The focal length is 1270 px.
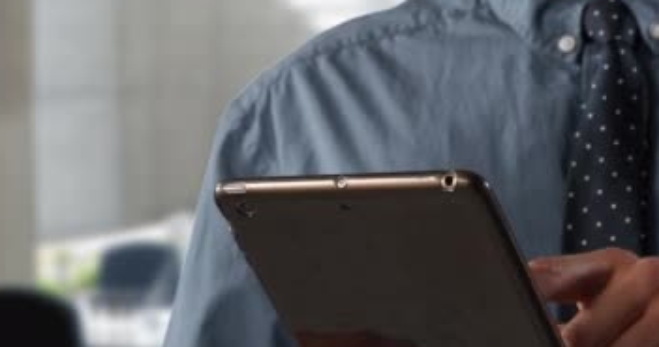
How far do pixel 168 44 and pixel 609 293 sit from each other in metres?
6.68

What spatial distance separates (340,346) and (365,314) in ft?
0.10

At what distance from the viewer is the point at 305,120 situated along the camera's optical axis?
1002 mm

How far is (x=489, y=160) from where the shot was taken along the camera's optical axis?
960 mm

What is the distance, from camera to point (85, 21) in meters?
6.49

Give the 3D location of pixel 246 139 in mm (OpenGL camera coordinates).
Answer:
(-65, 27, -1006)

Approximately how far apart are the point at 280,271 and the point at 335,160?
0.27 m

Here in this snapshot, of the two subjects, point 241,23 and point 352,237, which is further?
point 241,23

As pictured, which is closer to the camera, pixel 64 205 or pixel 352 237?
pixel 352 237

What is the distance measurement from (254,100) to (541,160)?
0.23 m

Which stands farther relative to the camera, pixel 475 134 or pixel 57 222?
pixel 57 222

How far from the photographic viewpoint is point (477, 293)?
68 centimetres

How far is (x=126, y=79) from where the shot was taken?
700 centimetres

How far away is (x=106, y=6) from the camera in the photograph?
661 cm

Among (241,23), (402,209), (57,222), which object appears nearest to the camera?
(402,209)

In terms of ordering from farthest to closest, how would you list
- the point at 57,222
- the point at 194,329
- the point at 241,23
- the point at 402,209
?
the point at 241,23 → the point at 57,222 → the point at 194,329 → the point at 402,209

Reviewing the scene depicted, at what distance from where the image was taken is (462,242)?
65 cm

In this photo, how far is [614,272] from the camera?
2.23ft

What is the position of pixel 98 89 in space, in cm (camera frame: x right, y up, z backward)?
(-124, 45, -676)

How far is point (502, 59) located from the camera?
99cm

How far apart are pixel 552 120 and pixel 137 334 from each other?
9.06 feet

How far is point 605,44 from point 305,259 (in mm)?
352

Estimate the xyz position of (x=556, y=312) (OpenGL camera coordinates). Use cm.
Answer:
(16, -10, -94)
